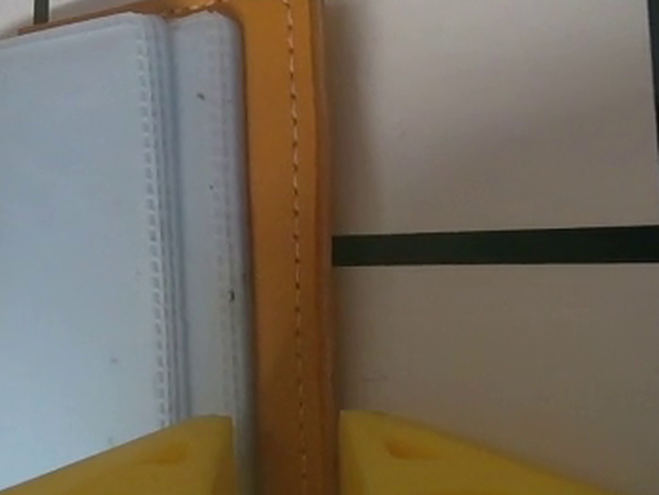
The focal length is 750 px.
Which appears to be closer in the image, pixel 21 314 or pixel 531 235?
pixel 531 235

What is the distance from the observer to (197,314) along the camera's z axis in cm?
9.8

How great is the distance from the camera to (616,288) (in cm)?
8.4

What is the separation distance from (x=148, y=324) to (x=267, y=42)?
0.132 feet

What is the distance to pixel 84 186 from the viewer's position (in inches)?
4.06

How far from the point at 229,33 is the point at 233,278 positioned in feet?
0.105

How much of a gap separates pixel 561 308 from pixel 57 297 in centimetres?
6.8

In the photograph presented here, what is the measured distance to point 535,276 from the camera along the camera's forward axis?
0.088 meters

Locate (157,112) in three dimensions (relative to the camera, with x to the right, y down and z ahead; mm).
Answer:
(-23, -18, 97)

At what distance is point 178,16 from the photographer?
105 millimetres

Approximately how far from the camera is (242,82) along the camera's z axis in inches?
3.76

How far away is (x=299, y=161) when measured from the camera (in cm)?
9.3

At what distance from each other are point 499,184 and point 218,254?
0.118ft

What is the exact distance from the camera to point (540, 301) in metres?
0.087

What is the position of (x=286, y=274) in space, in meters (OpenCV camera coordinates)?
(-0.006, 0.003, 0.095)

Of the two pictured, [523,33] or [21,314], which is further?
[21,314]

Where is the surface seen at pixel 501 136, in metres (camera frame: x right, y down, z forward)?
(0.020, -0.013, 0.090)

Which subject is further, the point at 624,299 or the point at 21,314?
the point at 21,314

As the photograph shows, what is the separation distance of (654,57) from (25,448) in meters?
0.099

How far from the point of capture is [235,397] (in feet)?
0.317

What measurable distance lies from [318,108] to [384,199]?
14mm
